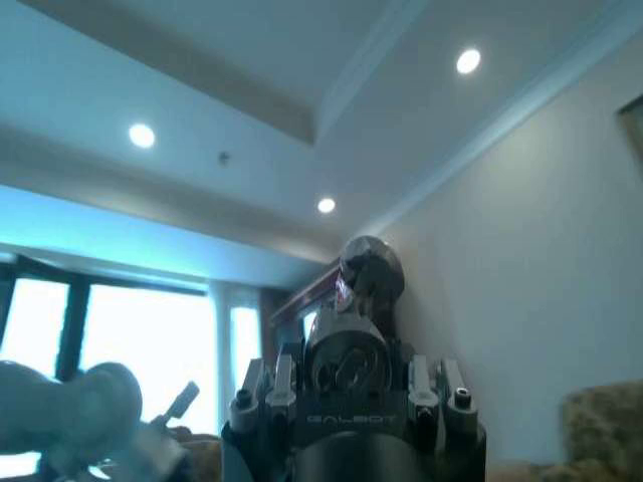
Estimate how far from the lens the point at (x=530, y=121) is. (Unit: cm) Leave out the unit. 195.6
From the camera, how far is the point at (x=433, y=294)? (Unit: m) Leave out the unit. 2.377
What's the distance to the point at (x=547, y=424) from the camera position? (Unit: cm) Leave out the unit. 170.9
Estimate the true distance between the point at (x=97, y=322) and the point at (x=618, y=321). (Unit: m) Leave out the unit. 3.473
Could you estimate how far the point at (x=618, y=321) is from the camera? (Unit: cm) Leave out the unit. 153.8
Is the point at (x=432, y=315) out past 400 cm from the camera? Nope.
